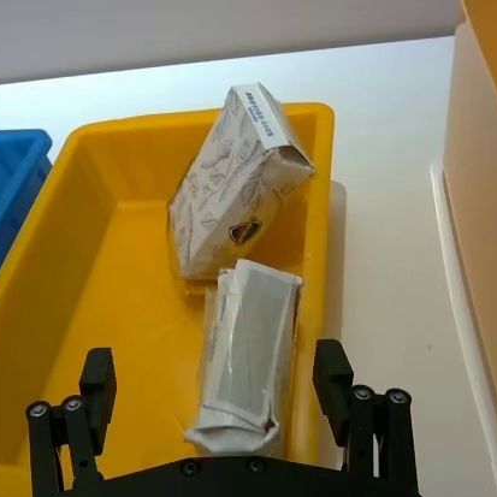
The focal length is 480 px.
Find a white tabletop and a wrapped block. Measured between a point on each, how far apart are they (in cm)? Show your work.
White tabletop: at (386, 131), depth ~ 35.2 cm
Wrapped block: at (249, 348), depth ~ 15.3 cm
Difference in the image plane ~ 18.6 cm
Depth difference = 35.2 - 15.3 = 19.9 cm
Straight-line distance = sqrt(difference in the image plane**2 + depth difference**2) = sqrt(18.6**2 + 19.9**2) = 27.2 cm
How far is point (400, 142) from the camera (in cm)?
34.3
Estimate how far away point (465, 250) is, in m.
0.25
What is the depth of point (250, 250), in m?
0.29
